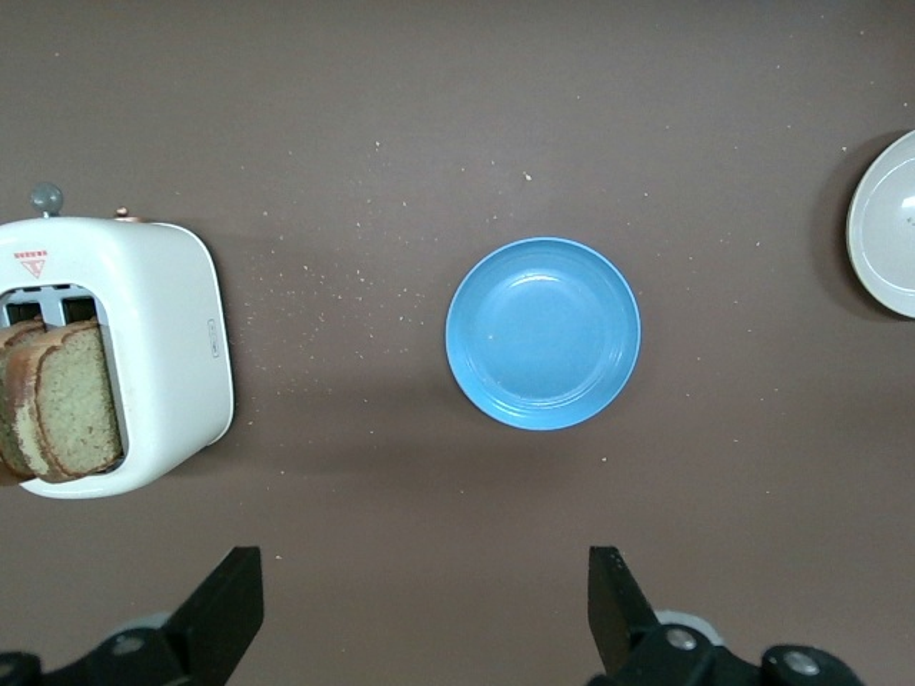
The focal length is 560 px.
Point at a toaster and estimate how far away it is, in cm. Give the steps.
Location: (129, 272)
Opposite edges: (98, 219), (134, 488)
Apparent size = sqrt((134 - 98)^2 + (488 - 219)^2) = 271 px
Actual size ≈ 21.3 cm
Depth = focal length * actual size / apparent size = 560 * 21.3 / 271 = 44.0 cm
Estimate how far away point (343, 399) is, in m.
0.59
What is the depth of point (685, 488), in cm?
61.5
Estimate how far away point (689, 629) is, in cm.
10.7
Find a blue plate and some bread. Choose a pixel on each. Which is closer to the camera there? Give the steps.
Blue plate: pixel (541, 327), depth ≈ 57.7 cm
Bread: pixel (59, 386), depth ≈ 37.7 cm
Comparison: 37.7 < 57.7
Closer to the camera: bread
